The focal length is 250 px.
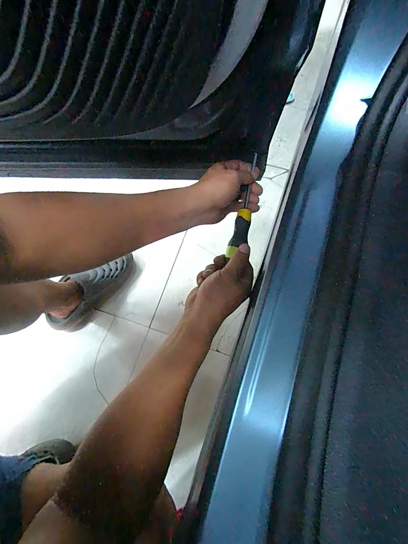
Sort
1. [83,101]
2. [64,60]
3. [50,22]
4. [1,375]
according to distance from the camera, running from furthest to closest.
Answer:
[1,375], [83,101], [64,60], [50,22]

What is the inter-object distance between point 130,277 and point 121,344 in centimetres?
18.0

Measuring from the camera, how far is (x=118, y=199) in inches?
11.99

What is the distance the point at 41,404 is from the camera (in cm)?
61.4

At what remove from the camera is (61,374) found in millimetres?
643

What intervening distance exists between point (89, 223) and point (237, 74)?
0.865 ft

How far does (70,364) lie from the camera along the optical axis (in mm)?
652

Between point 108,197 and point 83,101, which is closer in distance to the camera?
point 83,101

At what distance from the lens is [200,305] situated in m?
0.32

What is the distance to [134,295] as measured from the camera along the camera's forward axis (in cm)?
68.9

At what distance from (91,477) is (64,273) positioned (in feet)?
0.70

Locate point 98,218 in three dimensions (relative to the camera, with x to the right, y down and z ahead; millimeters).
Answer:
(-124, -64, 292)

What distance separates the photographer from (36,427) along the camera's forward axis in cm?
59.5

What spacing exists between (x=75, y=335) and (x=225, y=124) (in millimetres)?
614

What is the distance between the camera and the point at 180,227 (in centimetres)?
34.9

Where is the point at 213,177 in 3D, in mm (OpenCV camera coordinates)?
(13, -132, 343)

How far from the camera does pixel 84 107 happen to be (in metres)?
0.19

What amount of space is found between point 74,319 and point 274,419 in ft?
1.91

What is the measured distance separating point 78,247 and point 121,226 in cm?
5.6

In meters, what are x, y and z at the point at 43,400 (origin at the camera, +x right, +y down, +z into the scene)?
(-0.403, 0.322, 0.617)

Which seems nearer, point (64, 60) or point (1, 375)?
point (64, 60)

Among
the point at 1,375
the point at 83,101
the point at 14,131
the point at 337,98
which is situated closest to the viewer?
the point at 83,101

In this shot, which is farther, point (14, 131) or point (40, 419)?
point (40, 419)
